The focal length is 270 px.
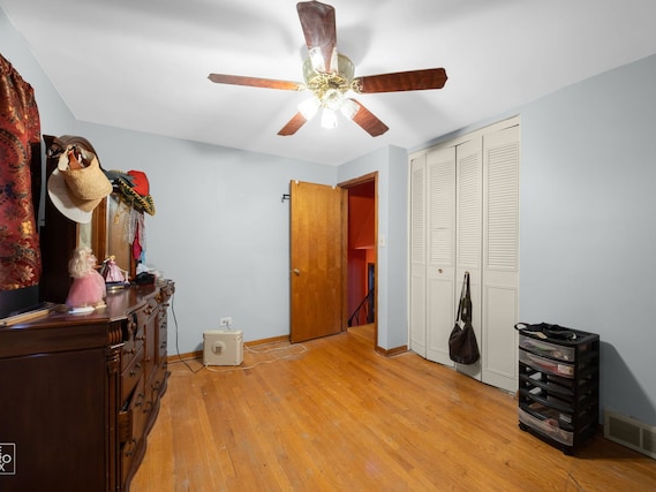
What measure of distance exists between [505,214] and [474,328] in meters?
1.07

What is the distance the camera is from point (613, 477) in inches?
56.1

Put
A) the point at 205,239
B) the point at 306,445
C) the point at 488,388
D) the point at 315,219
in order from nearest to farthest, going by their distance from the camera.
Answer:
the point at 306,445 < the point at 488,388 < the point at 205,239 < the point at 315,219

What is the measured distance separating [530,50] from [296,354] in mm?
3236

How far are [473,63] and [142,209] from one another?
9.04 ft

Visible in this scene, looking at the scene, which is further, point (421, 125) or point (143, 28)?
point (421, 125)

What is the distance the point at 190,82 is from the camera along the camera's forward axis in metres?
1.93

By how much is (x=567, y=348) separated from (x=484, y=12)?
1.92m

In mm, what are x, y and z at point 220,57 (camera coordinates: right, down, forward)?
(-642, -1143, 1669)

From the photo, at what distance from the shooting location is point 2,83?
3.95 ft

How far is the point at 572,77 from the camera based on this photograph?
1811mm

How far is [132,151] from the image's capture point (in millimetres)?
2739

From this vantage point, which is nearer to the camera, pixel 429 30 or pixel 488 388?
pixel 429 30

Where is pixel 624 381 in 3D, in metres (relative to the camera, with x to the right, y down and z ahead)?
(1.87, 0.85, 1.66)

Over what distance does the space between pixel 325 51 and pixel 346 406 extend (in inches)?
91.8

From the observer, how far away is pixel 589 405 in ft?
5.55

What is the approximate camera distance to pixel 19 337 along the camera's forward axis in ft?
3.60

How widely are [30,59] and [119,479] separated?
2.33m

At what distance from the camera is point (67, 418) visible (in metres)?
1.14

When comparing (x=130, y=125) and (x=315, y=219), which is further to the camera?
(x=315, y=219)

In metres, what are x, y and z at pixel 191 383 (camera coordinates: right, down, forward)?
(-1.21, 1.22, 2.48)

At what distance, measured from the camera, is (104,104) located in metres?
2.26

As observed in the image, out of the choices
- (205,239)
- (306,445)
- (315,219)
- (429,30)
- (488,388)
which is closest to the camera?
(429,30)
